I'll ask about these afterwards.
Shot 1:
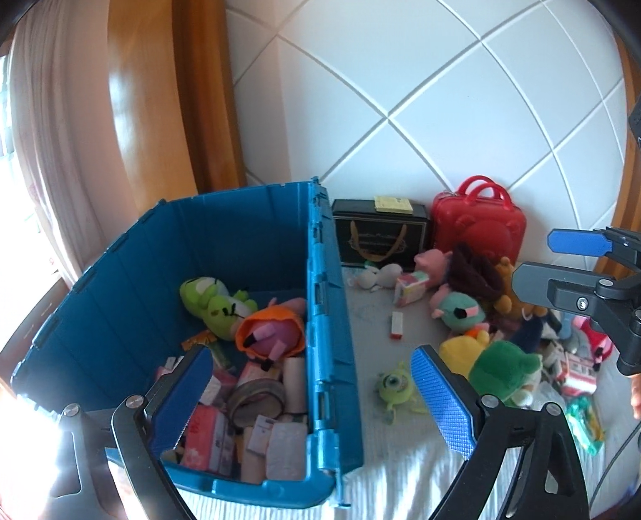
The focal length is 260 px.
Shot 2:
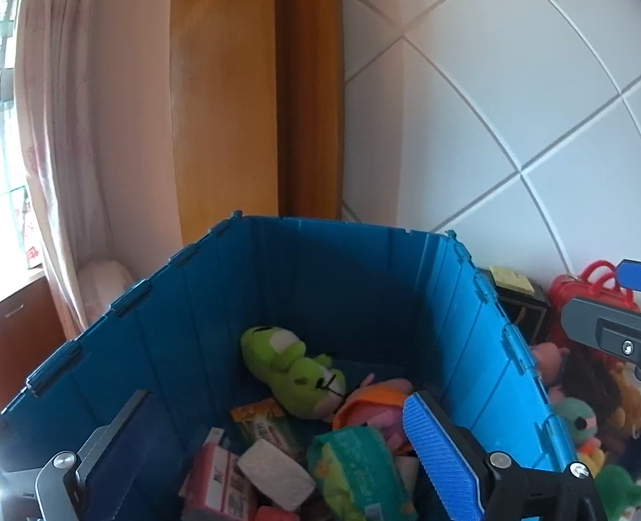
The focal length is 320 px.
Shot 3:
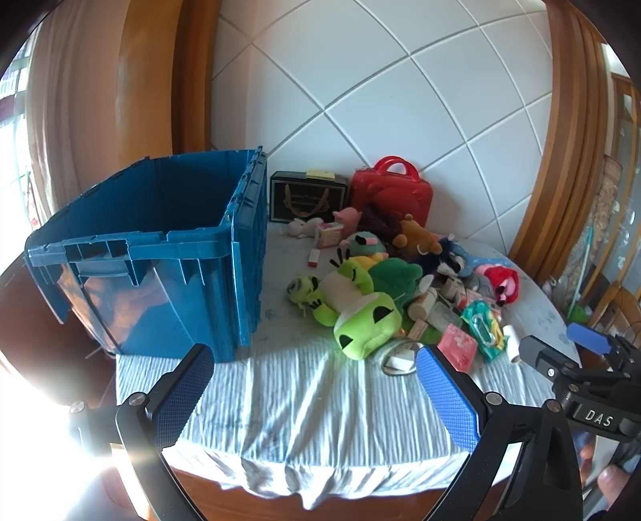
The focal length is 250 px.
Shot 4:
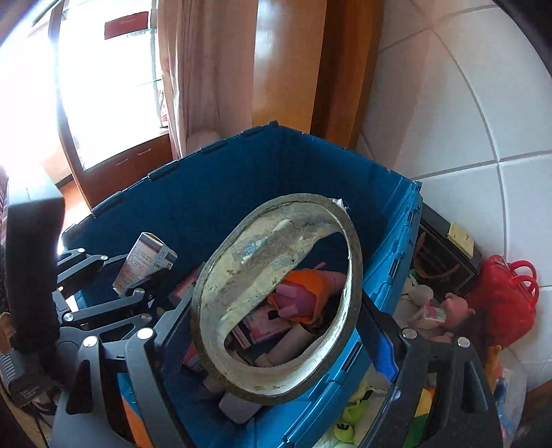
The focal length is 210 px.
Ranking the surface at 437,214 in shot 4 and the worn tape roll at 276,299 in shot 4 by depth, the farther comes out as the surface at 437,214 in shot 4.
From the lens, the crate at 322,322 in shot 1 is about 7.9 inches away.
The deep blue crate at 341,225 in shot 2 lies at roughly 22.4 inches from the camera.
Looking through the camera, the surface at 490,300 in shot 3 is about 22.7 inches away.
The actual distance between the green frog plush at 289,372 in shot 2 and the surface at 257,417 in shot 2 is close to 4.1 inches.
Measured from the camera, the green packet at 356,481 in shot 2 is 10.6 inches away.
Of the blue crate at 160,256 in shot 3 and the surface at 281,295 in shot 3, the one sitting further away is the surface at 281,295 in shot 3.
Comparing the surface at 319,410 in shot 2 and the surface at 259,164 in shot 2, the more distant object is the surface at 259,164 in shot 2.
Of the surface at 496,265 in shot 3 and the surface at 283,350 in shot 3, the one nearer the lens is the surface at 283,350 in shot 3.
